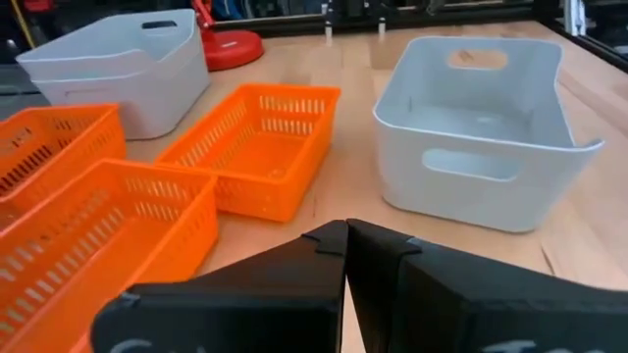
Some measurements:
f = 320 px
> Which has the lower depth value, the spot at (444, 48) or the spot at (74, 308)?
the spot at (74, 308)
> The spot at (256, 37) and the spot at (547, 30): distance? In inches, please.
about 21.7 inches
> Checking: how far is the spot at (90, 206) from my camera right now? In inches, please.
about 9.9 inches
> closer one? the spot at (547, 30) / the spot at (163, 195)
the spot at (163, 195)
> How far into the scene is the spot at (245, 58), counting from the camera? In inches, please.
about 22.3 inches
